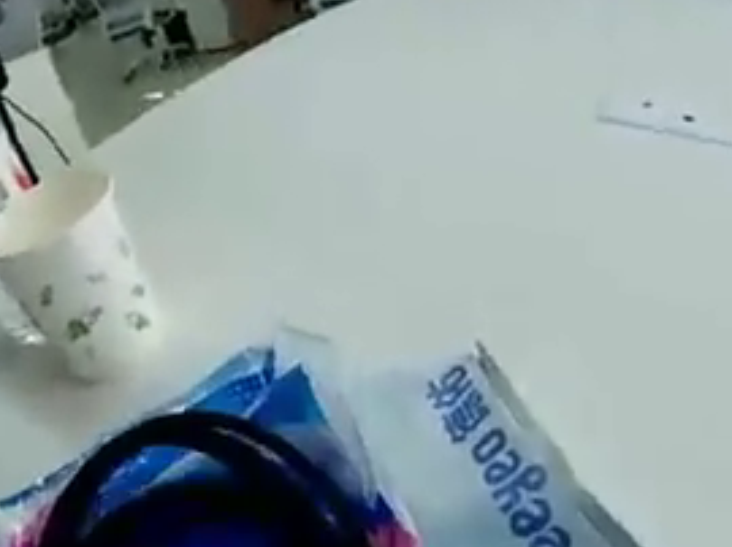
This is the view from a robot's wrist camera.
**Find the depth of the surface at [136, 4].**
around 4.059 metres

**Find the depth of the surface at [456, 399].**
around 0.182 metres

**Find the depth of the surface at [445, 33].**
around 0.594 metres

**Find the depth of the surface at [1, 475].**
around 0.209 metres

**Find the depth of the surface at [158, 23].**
around 4.063 metres

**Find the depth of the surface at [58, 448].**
around 0.217 metres

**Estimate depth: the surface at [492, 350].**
around 0.218 metres

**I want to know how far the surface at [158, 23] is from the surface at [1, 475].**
around 4.638 metres

